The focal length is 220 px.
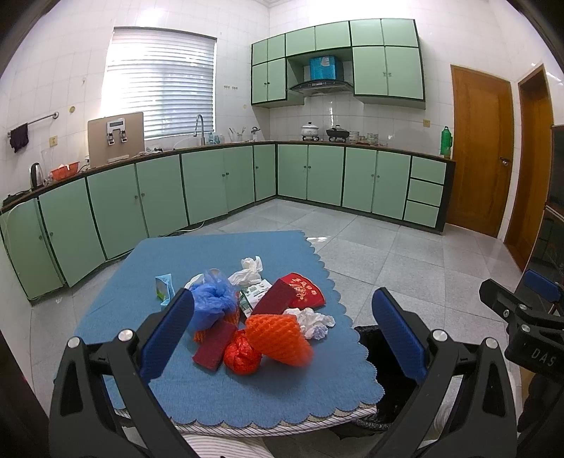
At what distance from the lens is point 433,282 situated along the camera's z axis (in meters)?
1.197

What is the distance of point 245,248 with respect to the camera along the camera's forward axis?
2.012 feet

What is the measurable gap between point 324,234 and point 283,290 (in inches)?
62.54

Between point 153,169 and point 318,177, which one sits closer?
point 153,169

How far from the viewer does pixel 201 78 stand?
6.715ft

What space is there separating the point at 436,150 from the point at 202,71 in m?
3.030

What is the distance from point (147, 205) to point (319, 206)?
192.0 cm

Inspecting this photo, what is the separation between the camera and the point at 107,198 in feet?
4.046

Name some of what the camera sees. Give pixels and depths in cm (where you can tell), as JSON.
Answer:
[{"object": "blue plastic bag", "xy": [213, 299], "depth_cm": 31.2}, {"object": "red crumpled bag", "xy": [242, 356], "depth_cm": 26.0}, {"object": "blue cloth", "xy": [289, 387], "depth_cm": 24.5}, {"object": "orange foam net", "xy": [279, 338]}, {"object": "red envelope", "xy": [302, 291], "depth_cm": 39.1}]

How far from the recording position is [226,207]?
2283mm

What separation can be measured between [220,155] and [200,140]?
1.616 ft

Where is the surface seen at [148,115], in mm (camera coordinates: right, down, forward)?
(-1427, -1217, 1700)

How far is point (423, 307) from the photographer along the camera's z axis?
1.005 m

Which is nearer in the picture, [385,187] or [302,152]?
[385,187]

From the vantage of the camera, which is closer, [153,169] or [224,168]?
[153,169]

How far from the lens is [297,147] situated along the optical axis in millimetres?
2551

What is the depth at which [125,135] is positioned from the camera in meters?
1.352

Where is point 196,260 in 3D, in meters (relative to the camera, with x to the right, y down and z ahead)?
(-0.237, 0.080, 0.550)
